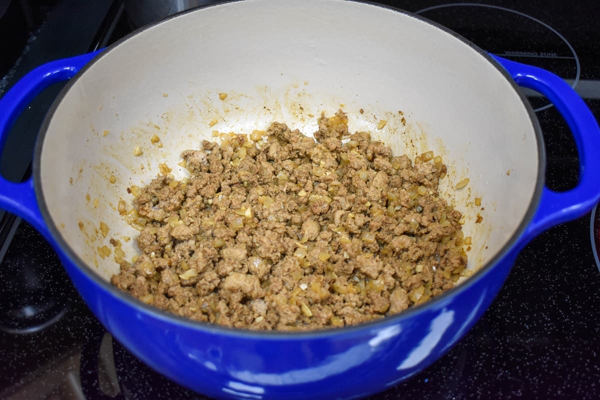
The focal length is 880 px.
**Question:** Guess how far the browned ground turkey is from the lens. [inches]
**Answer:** About 21.1 in

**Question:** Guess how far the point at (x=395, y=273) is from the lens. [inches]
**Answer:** About 20.1 in

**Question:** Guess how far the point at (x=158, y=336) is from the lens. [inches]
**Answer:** About 16.0 in

